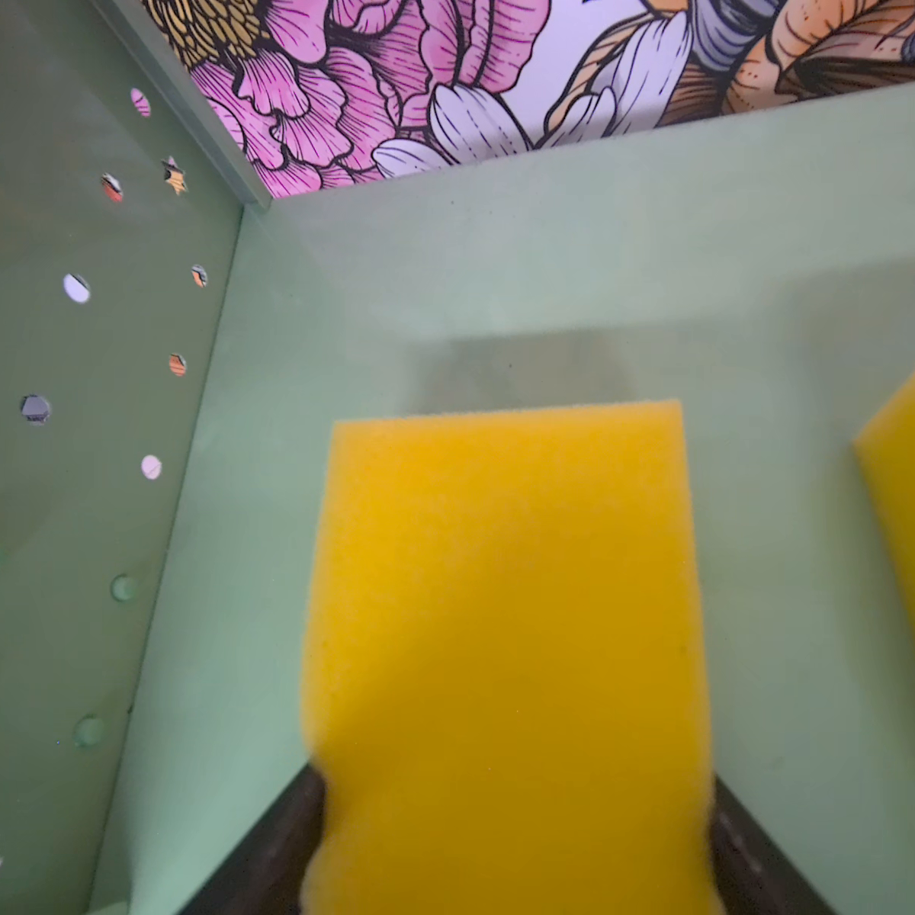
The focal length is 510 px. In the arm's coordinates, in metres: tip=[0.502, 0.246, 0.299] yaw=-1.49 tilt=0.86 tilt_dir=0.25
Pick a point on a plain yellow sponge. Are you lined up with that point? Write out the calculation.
Plain yellow sponge: at (506, 595)
Going straight down, the gripper lands at: (497, 778)
Gap right in the picture ≈ 0.005 m
Gap up in the picture ≈ 0.028 m
Picture right, in the arm's axes = (cos(yaw), sin(yaw)) = (cos(-1.49), sin(-1.49)) = (0.081, -0.997)
Picture up, in the arm's axes = (-sin(yaw), cos(yaw)) = (0.997, 0.081)
Move = gap right × picture right + gap up × picture up = 0.005 × (0.081, -0.997) + 0.028 × (0.997, 0.081) = (0.028, -0.003) m
Target = tip + move = (0.502, 0.246) + (0.028, -0.003) = (0.530, 0.243) m
Length of the move = √(0.028² + (-0.003)²) = 0.028 m
Lined up (within 0.02 m)? 0.028 ≥ 0.02, so no
